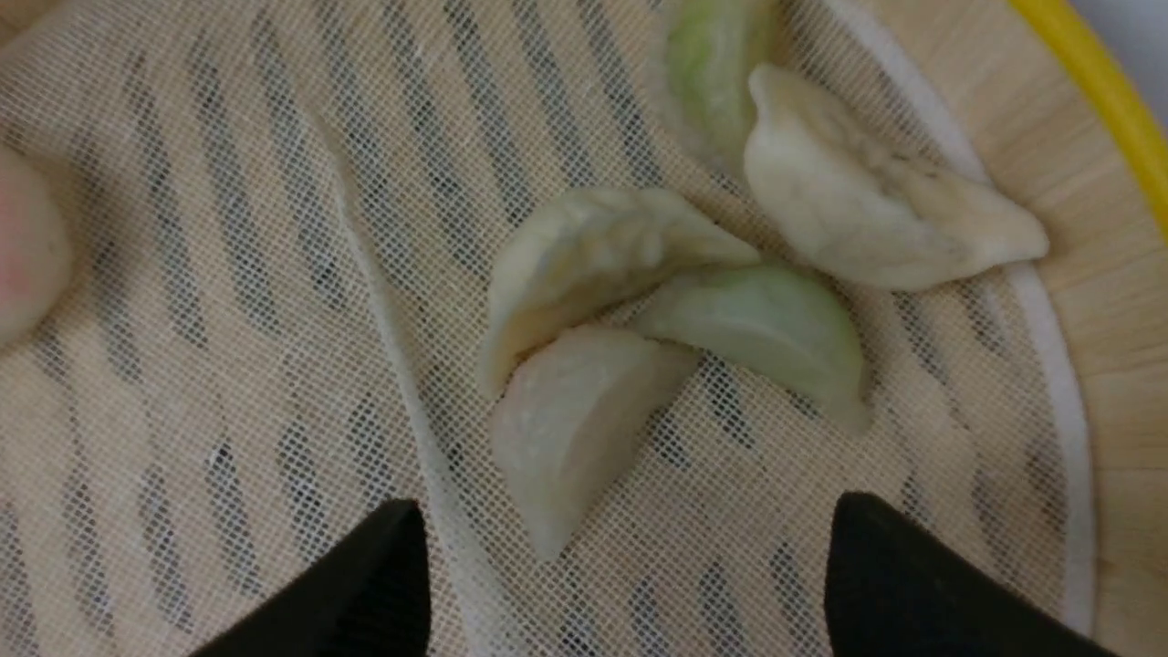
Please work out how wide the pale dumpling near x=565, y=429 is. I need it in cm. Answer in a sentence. For the pale dumpling near x=565, y=429, the width is 2.9 cm.
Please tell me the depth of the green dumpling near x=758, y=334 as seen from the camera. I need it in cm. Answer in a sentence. From where the picture was taken, the green dumpling near x=758, y=334 is about 15.5 cm away.
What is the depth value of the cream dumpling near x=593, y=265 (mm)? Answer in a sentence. The estimated depth of the cream dumpling near x=593, y=265 from the camera is 151 mm.
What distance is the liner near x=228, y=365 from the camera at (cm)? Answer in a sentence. The liner near x=228, y=365 sits 15.8 cm from the camera.
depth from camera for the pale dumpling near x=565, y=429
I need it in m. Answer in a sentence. Along the camera's viewing axis, the pale dumpling near x=565, y=429 is 0.147 m out.
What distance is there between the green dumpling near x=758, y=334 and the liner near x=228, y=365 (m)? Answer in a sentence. The liner near x=228, y=365 lies at a distance from the green dumpling near x=758, y=334 of about 0.100 m.
